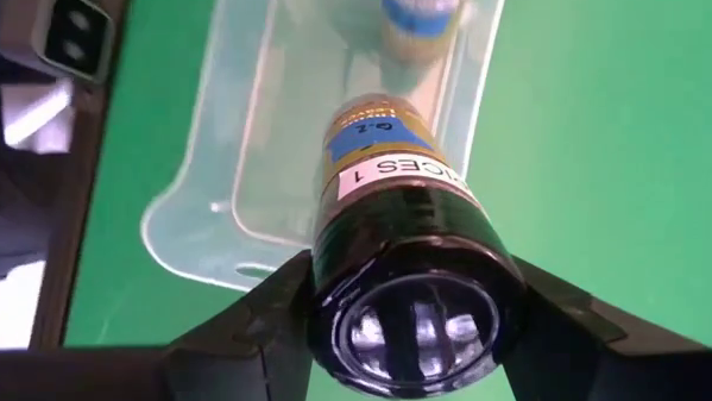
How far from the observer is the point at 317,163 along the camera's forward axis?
250mm

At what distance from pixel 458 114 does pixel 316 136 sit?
0.09 m

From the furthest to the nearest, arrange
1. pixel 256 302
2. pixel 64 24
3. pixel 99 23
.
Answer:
pixel 99 23
pixel 64 24
pixel 256 302

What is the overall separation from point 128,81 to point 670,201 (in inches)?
14.03

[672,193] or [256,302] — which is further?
[672,193]

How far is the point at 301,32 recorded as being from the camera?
25.3cm

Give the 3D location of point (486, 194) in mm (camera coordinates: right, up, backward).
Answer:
(82, 4, -244)

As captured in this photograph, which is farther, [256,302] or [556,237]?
[556,237]

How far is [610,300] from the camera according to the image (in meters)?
0.24

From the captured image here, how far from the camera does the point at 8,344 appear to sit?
26.3cm

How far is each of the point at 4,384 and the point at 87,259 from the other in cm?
26.8

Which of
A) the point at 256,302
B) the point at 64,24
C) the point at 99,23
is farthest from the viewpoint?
the point at 99,23

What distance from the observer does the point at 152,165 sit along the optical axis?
0.26 m

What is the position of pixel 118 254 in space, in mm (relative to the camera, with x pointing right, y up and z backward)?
(-159, -36, -260)

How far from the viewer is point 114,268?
10.23 inches

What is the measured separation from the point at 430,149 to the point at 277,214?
0.523 ft

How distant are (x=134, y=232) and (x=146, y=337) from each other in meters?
0.07

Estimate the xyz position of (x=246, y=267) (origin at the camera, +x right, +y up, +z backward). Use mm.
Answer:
(-70, -43, -251)

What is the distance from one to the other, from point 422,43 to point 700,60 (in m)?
0.17

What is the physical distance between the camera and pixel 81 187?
0.26 metres

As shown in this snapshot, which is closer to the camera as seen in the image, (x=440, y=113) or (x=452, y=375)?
(x=452, y=375)

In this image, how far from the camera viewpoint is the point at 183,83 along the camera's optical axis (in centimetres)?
25.8

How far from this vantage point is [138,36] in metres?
0.26
